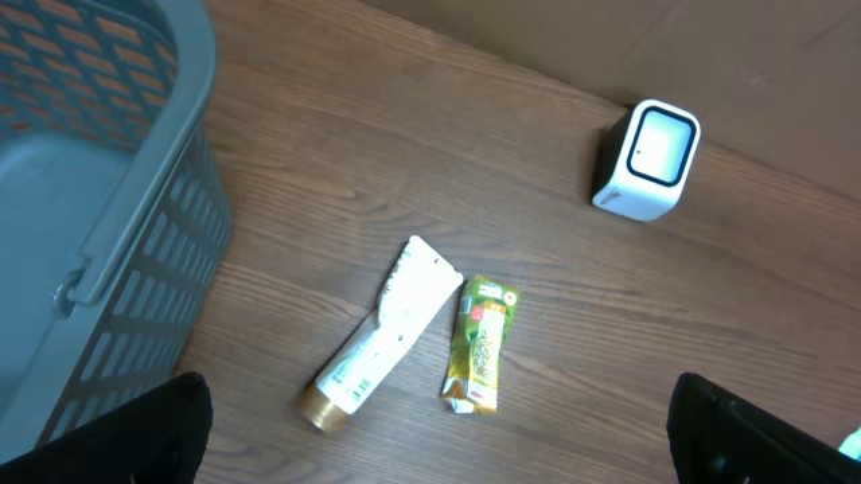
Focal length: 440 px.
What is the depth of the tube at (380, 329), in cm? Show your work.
True span ≈ 20.7 cm
Edge pixels: (309, 419), (439, 256)
Span in pixels = √((439 - 309)² + (419 - 256)²) = 208 px
Distance from the camera = focal length × true span / span in pixels = 440 × 20.7 / 208 = 43.8 cm
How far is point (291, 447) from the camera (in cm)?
42.9
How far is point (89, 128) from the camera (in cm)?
40.7
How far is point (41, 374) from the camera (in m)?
0.185
